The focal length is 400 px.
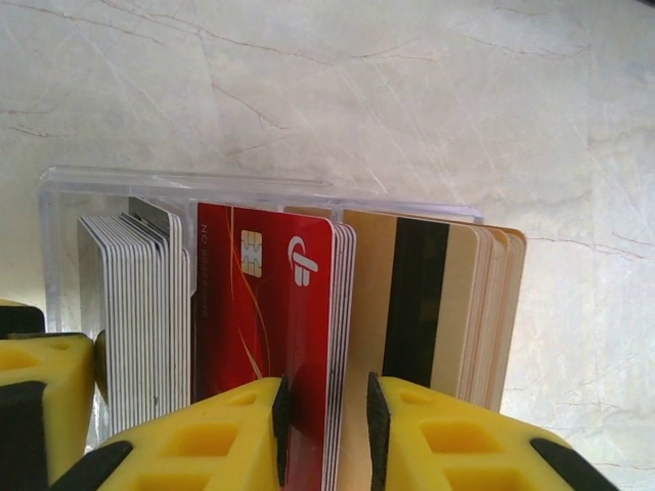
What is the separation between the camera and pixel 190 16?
12.9 centimetres

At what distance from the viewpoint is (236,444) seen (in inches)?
2.49

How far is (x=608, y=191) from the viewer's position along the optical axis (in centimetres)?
17.8

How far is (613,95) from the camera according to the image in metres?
0.169

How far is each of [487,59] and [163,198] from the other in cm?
13.2

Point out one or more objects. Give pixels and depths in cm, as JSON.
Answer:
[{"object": "red credit card", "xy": [261, 308], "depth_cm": 9.7}]

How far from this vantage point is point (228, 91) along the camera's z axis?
0.135 m

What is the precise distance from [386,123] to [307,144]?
31mm

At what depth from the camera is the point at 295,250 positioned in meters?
0.086

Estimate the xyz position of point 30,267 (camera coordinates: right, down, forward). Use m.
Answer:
(-0.097, 0.007, 0.132)

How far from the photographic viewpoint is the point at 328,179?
149mm

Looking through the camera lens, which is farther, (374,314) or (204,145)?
(204,145)

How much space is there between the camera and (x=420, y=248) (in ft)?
0.288

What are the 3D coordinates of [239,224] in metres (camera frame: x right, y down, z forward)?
(-0.021, -0.006, 0.100)

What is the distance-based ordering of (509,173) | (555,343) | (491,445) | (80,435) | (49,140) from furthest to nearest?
(555,343) → (509,173) → (49,140) → (80,435) → (491,445)

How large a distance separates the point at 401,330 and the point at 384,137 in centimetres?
8.5

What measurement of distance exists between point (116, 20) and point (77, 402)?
11.2 cm

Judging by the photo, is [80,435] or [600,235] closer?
[80,435]
